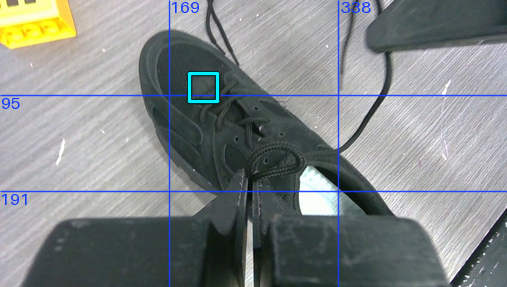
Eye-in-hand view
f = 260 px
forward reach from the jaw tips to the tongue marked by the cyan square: 0.088 meters
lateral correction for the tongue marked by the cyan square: left 0.037 meters
